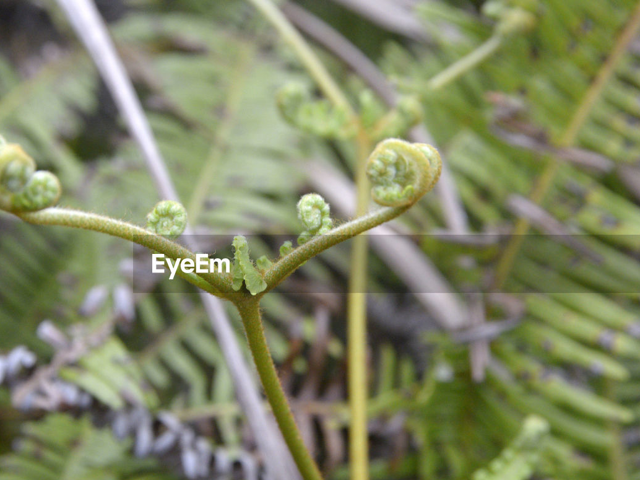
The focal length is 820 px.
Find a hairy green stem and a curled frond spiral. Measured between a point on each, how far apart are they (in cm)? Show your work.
Hairy green stem: pixel (132, 235), depth ≈ 11.4 cm
Curled frond spiral: pixel (2, 173), depth ≈ 10.9 cm
Difference across the image ≈ 1.8 cm
Depth difference = 11.4 - 10.9 = 0.5 cm
Distance = √(difference across the image² + depth difference²) = √(1.8² + 0.5²) = 1.9 cm
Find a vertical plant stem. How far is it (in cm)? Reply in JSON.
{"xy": [359, 345], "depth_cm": 20.4}
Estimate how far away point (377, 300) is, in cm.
27.2
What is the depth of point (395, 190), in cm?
11.5
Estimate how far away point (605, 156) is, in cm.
24.7
